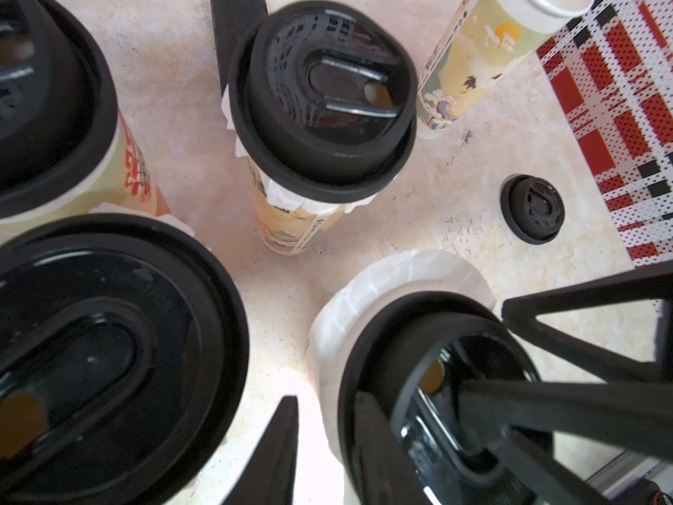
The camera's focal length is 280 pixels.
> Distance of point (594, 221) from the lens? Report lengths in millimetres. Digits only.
425
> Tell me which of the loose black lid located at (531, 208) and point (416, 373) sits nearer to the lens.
point (416, 373)
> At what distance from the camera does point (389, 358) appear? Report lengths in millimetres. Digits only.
102
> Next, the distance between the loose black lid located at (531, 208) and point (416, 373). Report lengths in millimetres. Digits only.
363
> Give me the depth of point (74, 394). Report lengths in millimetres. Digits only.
75
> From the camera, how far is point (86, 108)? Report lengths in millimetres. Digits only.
99
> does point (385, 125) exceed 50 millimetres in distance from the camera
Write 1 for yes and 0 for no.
1
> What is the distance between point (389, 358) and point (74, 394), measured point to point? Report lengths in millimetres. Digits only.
94
